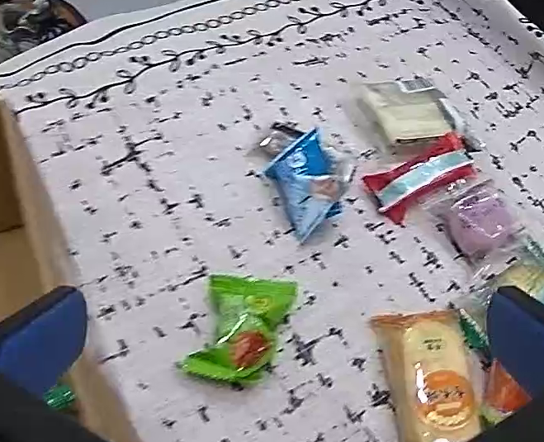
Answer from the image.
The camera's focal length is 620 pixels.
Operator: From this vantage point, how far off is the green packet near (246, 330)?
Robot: 287 millimeters
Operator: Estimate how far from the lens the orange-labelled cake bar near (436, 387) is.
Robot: 281 millimeters
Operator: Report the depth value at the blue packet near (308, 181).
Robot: 336 millimeters
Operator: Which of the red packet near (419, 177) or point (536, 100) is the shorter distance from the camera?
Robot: the red packet near (419, 177)
